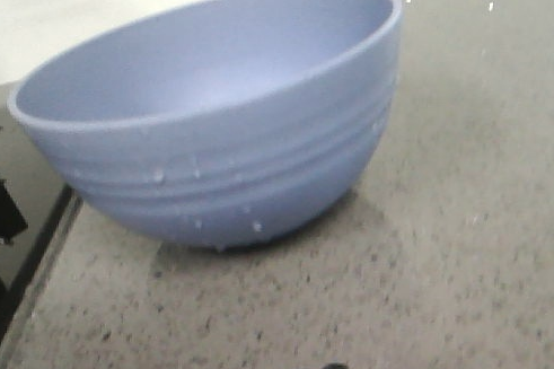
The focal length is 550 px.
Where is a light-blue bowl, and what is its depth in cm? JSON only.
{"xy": [218, 122], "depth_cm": 15.8}
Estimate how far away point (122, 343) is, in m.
0.197
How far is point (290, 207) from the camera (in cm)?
19.5
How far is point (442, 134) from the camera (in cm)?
28.2
